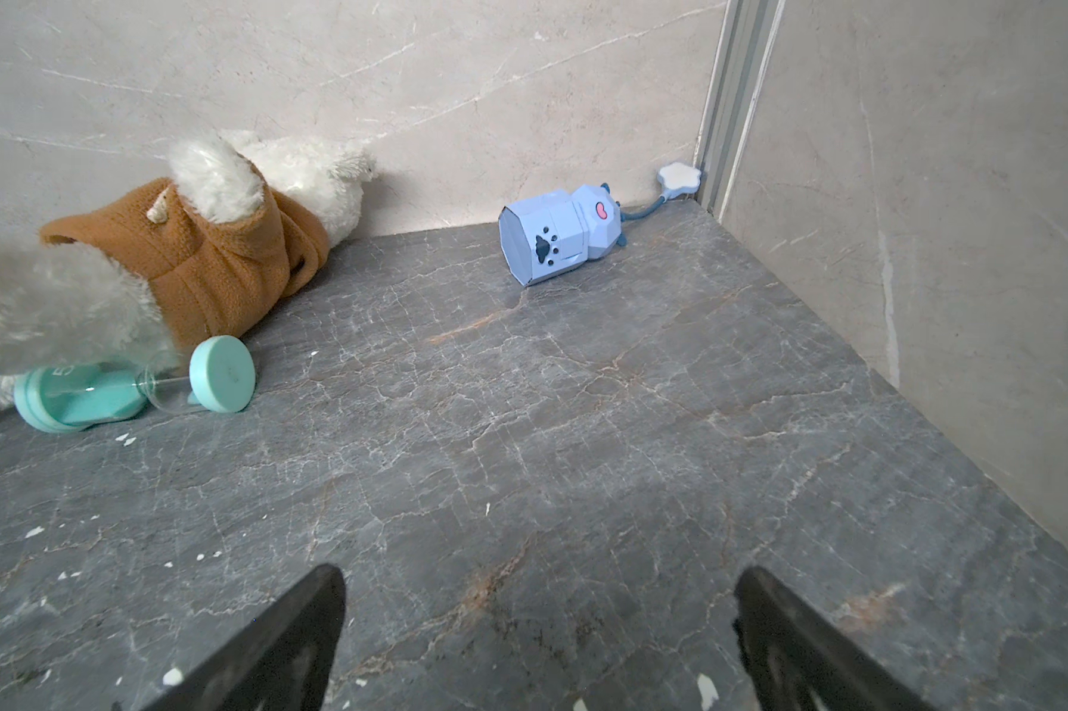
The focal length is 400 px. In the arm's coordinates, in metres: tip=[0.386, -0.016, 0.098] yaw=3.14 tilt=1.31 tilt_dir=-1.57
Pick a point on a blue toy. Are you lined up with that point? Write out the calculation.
Blue toy: pixel (561, 229)
Going straight down, the gripper lands at: (543, 681)
Error right in the image ≈ 0.018 m
Error up in the image ≈ 0.251 m
Image right, in the arm's axes = (cos(yaw), sin(yaw)) = (cos(3.14), sin(3.14)) = (-1.000, 0.002)
Image up, in the arm's axes = (-sin(yaw), cos(yaw)) = (-0.002, -1.000)
Move = error right × image right + error up × image up = 0.018 × (-1.000, 0.002) + 0.251 × (-0.002, -1.000) = (-0.019, -0.251) m
Goal = tip + move = (0.386, -0.016) + (-0.019, -0.251) = (0.367, -0.267) m
Length of the move = √((-0.019)² + (-0.251)²) = 0.252 m
Lined up (within 0.02 m)? 0.252 ≥ 0.02, so no
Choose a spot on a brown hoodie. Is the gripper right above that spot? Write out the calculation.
Brown hoodie: pixel (219, 271)
Going straight down, the gripper lands at: (543, 681)
Error right in the image ≈ -0.199 m
Error up in the image ≈ 0.186 m
Image right, in the arm's axes = (cos(yaw), sin(yaw)) = (cos(3.14), sin(3.14)) = (-1.000, 0.002)
Image up, in the arm's axes = (-sin(yaw), cos(yaw)) = (-0.002, -1.000)
Move = error right × image right + error up × image up = -0.199 × (-1.000, 0.002) + 0.186 × (-0.002, -1.000) = (0.199, -0.186) m
Goal = tip + move = (0.386, -0.016) + (0.199, -0.186) = (0.585, -0.202) m
Length of the move = √(0.199² + (-0.186)²) = 0.272 m
Lined up (within 0.02 m)? 0.272 ≥ 0.02, so no
